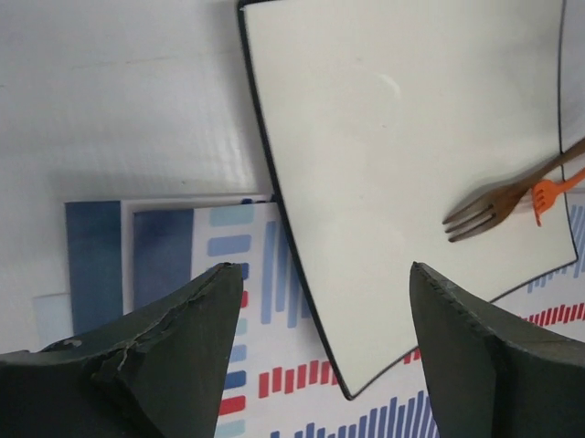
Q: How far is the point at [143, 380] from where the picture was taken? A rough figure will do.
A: About 8cm from the camera.
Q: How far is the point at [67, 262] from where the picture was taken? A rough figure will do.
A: About 18cm from the camera.
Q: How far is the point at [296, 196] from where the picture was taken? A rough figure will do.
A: About 21cm from the camera.
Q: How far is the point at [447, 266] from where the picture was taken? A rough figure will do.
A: About 24cm from the camera.
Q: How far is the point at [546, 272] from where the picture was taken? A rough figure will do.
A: About 27cm from the camera.
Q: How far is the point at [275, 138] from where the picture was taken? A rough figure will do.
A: About 20cm from the camera.
